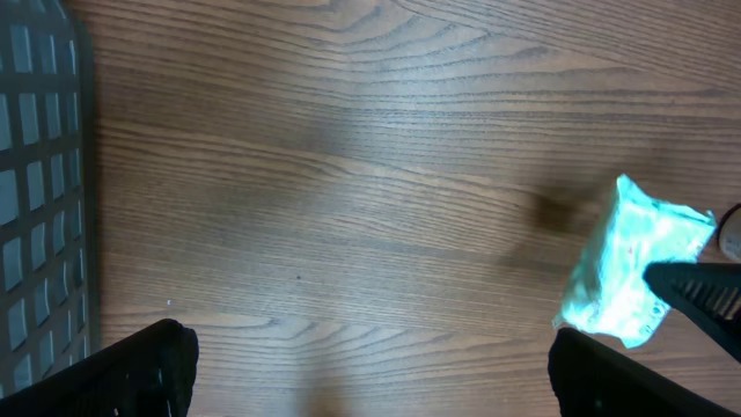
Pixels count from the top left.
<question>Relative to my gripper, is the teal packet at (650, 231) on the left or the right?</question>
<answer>Right.</answer>
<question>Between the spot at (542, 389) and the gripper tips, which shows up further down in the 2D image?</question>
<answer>The spot at (542, 389).</answer>
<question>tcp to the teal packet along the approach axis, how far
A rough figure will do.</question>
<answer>Around 16 cm.</answer>
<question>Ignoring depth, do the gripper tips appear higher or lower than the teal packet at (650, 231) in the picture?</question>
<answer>Lower.</answer>
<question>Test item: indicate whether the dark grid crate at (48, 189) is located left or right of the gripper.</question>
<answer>Left.</answer>
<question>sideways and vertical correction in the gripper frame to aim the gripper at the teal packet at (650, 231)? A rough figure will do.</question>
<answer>20 cm to the right and 6 cm down.</answer>
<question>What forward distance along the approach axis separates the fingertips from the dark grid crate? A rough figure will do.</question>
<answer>Around 13 cm.</answer>
